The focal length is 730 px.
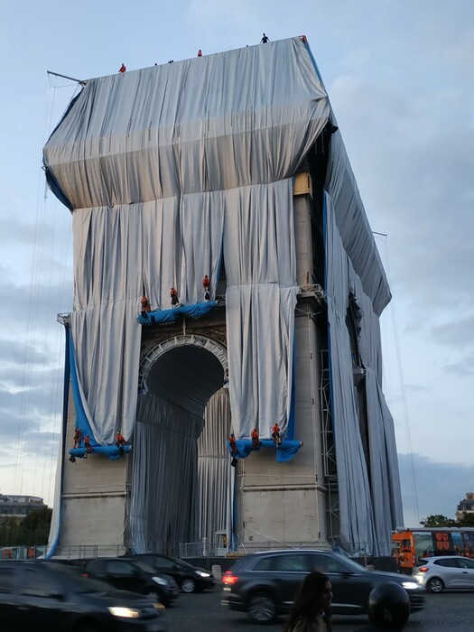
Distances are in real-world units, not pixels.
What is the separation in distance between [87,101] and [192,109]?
6.97 meters

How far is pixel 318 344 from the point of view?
120ft

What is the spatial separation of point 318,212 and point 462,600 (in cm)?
2404

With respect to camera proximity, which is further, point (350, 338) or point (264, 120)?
point (350, 338)

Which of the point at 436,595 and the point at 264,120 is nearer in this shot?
the point at 436,595

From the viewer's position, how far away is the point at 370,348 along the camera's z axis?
177ft

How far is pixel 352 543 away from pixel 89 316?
17.0 meters

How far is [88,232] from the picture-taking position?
39188mm

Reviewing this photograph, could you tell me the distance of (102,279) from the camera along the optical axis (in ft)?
126

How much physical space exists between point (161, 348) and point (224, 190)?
8.70m

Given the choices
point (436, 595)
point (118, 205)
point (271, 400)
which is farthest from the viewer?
point (118, 205)

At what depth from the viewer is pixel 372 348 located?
54656 millimetres

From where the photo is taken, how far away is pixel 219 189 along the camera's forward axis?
37844mm

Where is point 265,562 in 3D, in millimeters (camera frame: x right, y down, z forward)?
(669, 5720, 16969)

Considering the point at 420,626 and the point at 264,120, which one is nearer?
the point at 420,626

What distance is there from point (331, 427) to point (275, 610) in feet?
62.3

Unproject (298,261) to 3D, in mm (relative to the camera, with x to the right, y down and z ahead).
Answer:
(3049, -2712, 36375)

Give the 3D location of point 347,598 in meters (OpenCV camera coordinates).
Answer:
(2.38, 6.09, 15.81)

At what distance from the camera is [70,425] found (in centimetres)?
3734

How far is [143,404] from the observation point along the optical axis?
123 ft

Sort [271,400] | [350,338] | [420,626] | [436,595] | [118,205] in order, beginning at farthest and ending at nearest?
[350,338]
[118,205]
[271,400]
[436,595]
[420,626]

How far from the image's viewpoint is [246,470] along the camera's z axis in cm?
3344

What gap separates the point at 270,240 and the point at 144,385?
9627 mm
